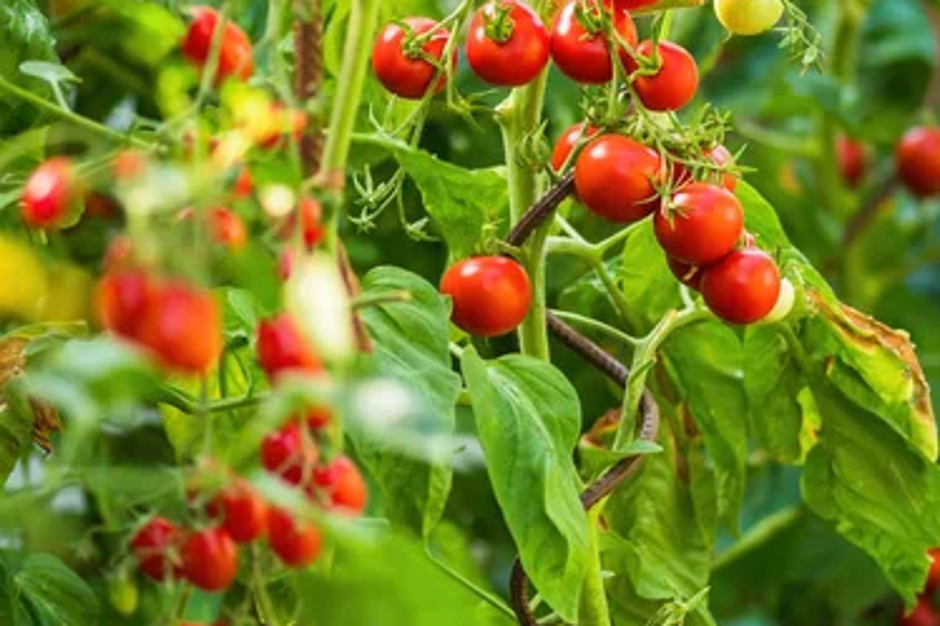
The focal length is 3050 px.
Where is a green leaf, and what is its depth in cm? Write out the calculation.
Pixel: (534, 468)
Opposite edges: (506, 355), (571, 619)
Span in the image = sqrt((571 - 506)**2 + (619 - 355)**2) = 272 px
True span ~ 8.0 cm
Distance = focal length * true span / span in the image = 3050 * 8.0 / 272 = 89.7 cm
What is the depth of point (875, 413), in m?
0.994
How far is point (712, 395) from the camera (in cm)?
105.2
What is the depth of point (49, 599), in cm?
98.7
